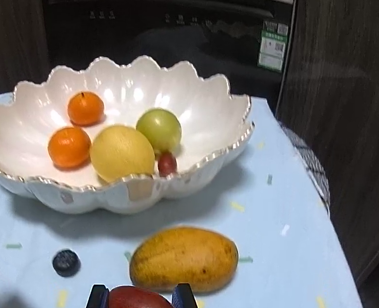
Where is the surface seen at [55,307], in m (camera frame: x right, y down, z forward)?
(-0.093, 0.106, 0.175)

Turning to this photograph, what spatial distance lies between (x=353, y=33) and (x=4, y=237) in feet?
1.784

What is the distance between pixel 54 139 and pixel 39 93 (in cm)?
11.6

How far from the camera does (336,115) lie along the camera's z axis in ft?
1.604

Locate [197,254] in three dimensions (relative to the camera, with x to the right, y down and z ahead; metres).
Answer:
(0.006, 0.065, 0.188)

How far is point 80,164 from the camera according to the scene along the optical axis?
303 millimetres

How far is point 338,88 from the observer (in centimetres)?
46.5

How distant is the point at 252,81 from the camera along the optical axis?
539 mm

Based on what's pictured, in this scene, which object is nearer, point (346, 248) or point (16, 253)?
point (16, 253)

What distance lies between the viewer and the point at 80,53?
68.2 centimetres

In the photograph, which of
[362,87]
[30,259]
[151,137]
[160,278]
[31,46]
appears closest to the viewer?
[160,278]

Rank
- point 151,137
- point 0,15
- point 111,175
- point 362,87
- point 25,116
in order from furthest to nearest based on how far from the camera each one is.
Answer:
point 0,15 > point 362,87 > point 25,116 > point 151,137 > point 111,175

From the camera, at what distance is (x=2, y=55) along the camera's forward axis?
2.080 ft

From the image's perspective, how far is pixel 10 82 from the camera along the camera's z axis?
0.683m

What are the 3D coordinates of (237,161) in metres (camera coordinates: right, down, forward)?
(0.053, 0.007, 0.336)

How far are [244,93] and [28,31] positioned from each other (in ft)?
1.900

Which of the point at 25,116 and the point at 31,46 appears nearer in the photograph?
the point at 25,116

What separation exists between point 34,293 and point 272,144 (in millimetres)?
305

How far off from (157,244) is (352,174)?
0.468 m

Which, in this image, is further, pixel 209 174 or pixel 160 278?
pixel 209 174

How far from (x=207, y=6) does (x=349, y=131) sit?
0.330 meters

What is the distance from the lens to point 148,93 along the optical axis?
408mm

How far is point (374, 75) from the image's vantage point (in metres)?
0.422
